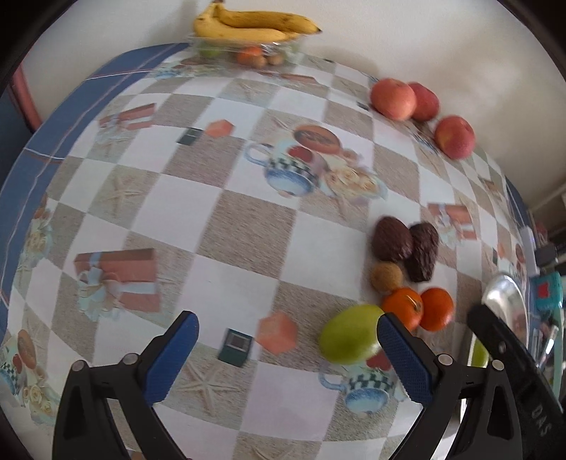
(1) The spot at pixel (280, 135) — depth? Roughly is fine. Spell it out.
Solution: Two hundred two millimetres
(2) depth from camera for the spot at pixel (144, 218)
Roughly is fine. Spell it out.
Solution: One hundred fifty-three millimetres
(3) In this picture, how far from the camera is the spot at pixel (109, 309)? Roughly is fine. Spell it out.
Solution: One hundred twenty-three millimetres
(4) Which object, the spot at pixel (316, 259) or the spot at pixel (420, 364), has more distance to the camera?
Solution: The spot at pixel (316, 259)
(5) Distance of the spot at pixel (393, 248) from the lens? Roughly is fine. Spell it out.
Solution: One hundred fifty-five millimetres
(6) The spot at pixel (280, 135) is how far from the spot at pixel (144, 218)? Roughly is fine. Spell it out.
Solution: One hundred fifty-three millimetres
(7) Depth reading at the spot at pixel (137, 175)? Roughly is fine. Spell it out.
Solution: One hundred sixty-three millimetres
